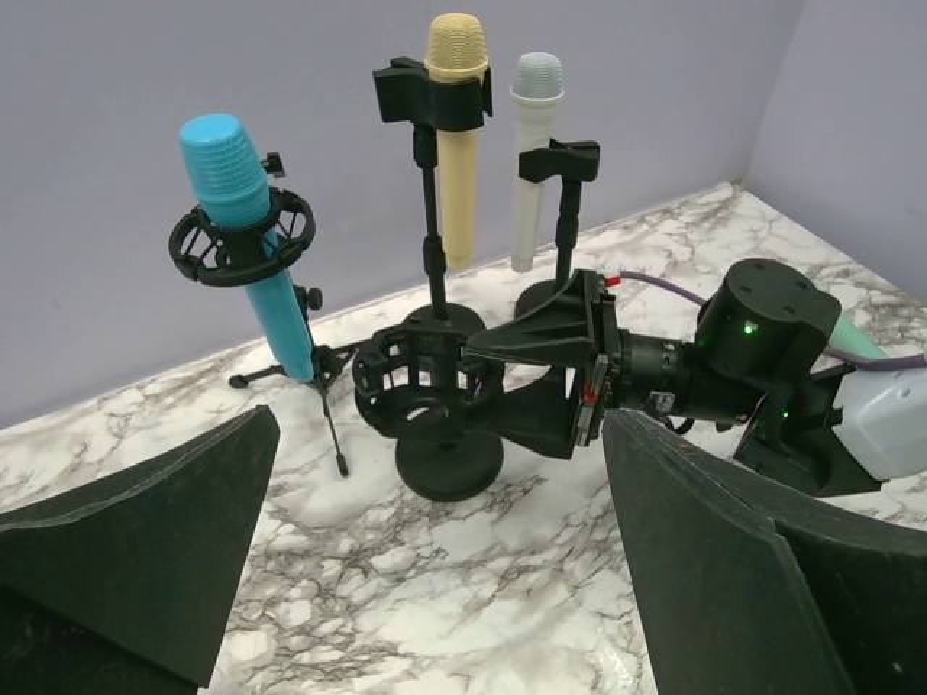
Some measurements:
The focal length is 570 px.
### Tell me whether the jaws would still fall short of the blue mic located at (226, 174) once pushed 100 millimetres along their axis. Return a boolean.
true

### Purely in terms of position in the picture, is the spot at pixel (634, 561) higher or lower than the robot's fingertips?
lower

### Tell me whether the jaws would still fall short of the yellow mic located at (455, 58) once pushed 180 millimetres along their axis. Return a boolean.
true

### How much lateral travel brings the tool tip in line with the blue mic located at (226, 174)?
13.9 centimetres left

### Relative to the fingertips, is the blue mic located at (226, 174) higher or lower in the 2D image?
higher

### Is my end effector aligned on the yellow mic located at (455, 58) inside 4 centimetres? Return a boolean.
false

